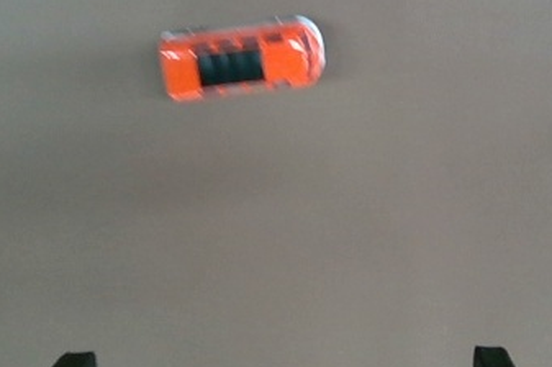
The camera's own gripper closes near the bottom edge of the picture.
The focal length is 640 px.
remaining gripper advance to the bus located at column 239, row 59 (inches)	12.6
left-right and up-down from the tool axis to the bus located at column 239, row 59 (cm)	5.7 left; 8.1 up
